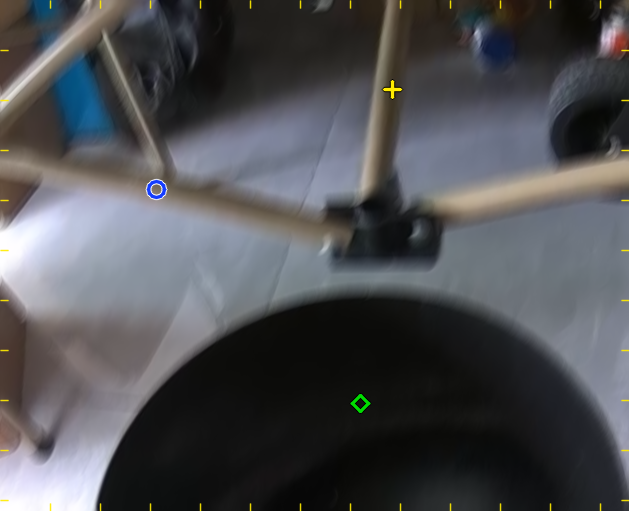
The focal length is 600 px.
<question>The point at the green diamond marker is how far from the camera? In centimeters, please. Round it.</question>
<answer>33 centimeters.</answer>
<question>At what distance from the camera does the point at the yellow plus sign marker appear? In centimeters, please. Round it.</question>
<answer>29 centimeters.</answer>
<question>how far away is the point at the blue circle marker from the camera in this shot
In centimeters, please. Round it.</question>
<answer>26 centimeters.</answer>
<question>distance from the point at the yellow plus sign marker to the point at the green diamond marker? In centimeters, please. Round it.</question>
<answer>17 centimeters.</answer>
